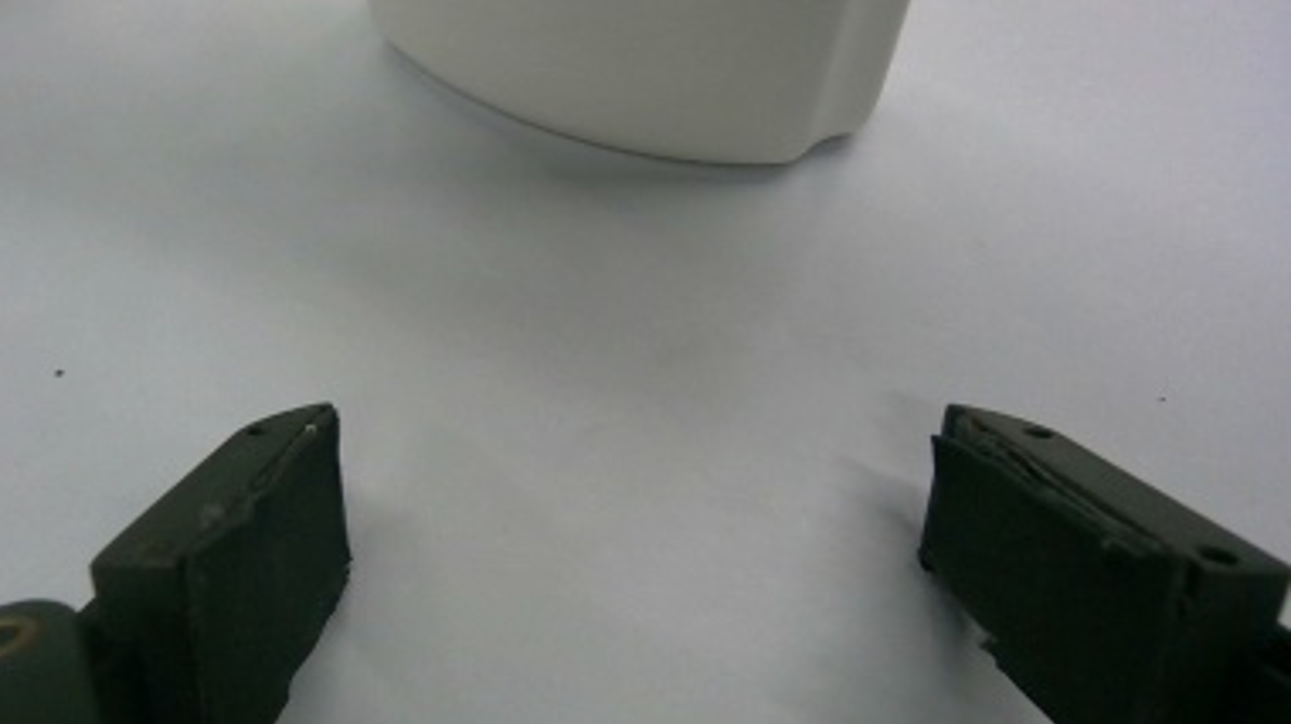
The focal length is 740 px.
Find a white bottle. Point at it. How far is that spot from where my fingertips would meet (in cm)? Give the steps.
Where the fingertips would meet: at (627, 446), depth ≈ 11.2 cm
White bottle: at (728, 79), depth ≈ 11.8 cm
Ahead = object depth − fingertip depth = 11.8 − 11.2 = 0.6 cm
Right of the fingertips ≈ 1.7 cm
Down from the fingertips ≈ -5.8 cm
Distance = √(ahead² + right² + down²) = √(0.6² + 1.7² + (-5.8)²) = 6.1 cm
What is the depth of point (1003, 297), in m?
0.121
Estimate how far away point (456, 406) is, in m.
0.112
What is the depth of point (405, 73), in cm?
14.6
